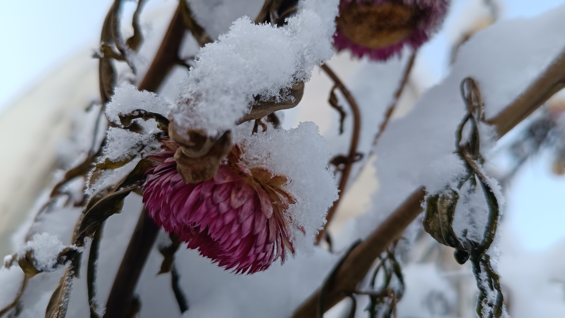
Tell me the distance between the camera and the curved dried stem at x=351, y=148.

around 4.1 inches

